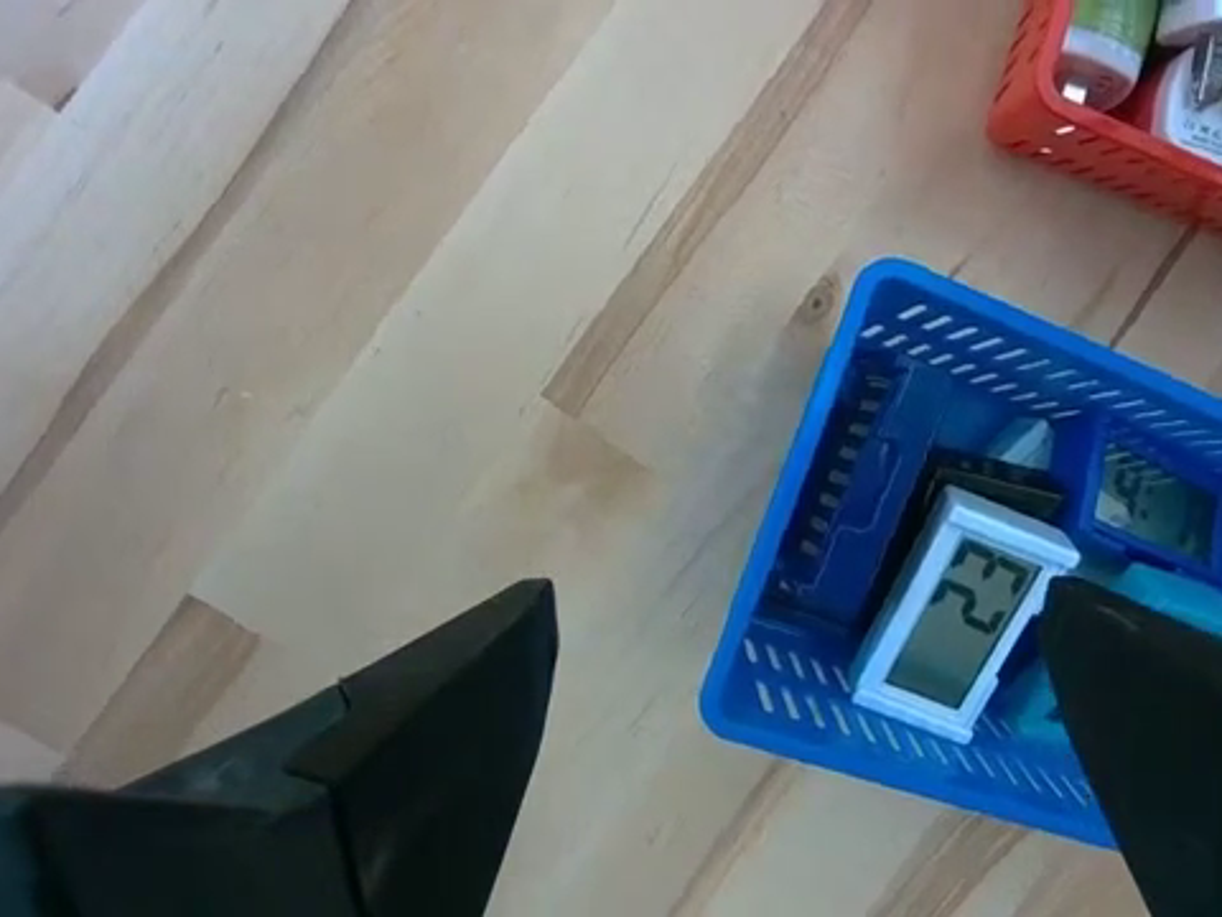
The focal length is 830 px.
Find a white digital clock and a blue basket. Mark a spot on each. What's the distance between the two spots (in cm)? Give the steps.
White digital clock: at (986, 561), depth ≈ 20.9 cm
Blue basket: at (917, 403), depth ≈ 18.8 cm
Difference in the image plane ≈ 4.4 cm
Depth difference = 20.9 - 18.8 = 2.1 cm
Distance = sqrt(difference in the image plane^2 + depth difference^2) = sqrt(4.4^2 + 2.1^2) = 4.9 cm
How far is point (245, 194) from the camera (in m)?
0.209
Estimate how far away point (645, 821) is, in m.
0.245
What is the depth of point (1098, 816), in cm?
21.3
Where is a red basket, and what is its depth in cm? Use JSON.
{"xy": [1047, 128], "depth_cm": 20.6}
